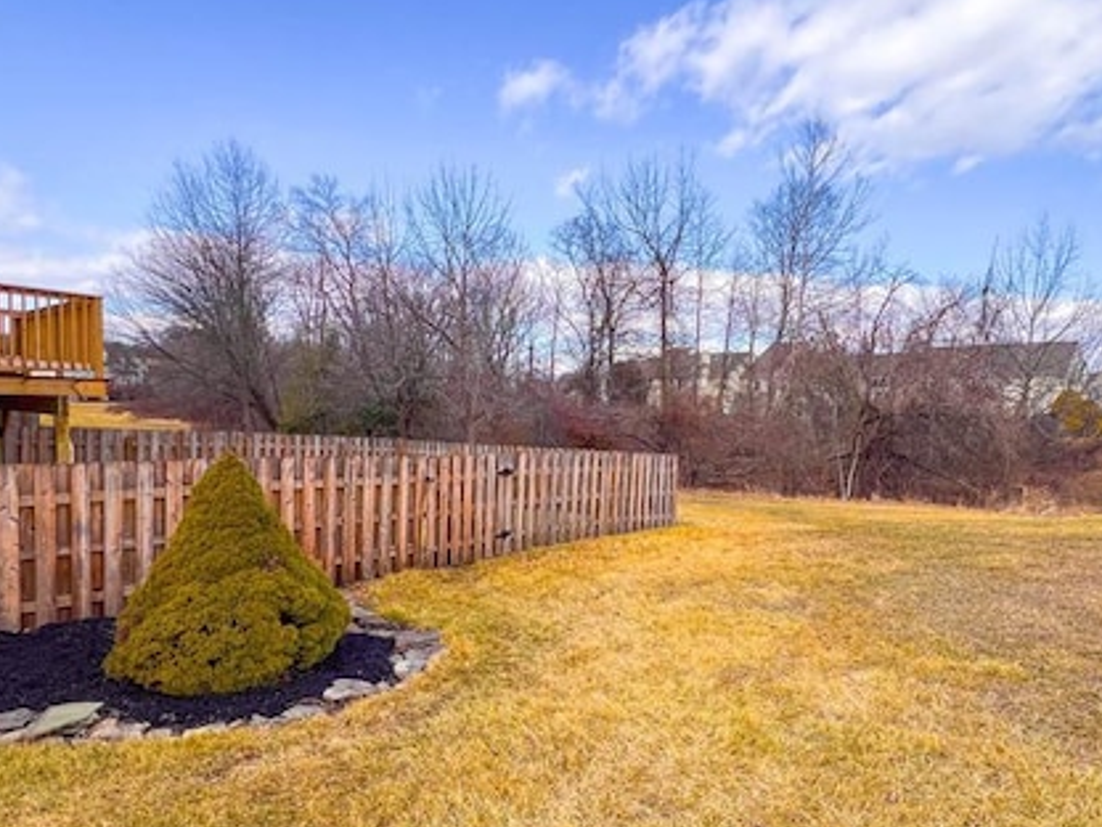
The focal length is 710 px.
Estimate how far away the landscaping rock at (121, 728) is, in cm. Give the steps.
Endpoints: (88, 729), (149, 728)
Physical size ≈ 28.7 cm
Size in pixels = √((149 − 88)² + (729 − 728)²) = 61 px
Depth = focal length × physical size ÷ size in pixels = 710 × 28.7 ÷ 61 = 334.0 cm
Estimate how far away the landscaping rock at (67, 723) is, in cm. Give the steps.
Endpoints: (22, 732), (98, 718)
Physical size ≈ 36.8 cm
Size in pixels = √((98 − 22)² + (732 − 718)²) = 77 px
Depth = focal length × physical size ÷ size in pixels = 710 × 36.8 ÷ 77 = 339.3 cm
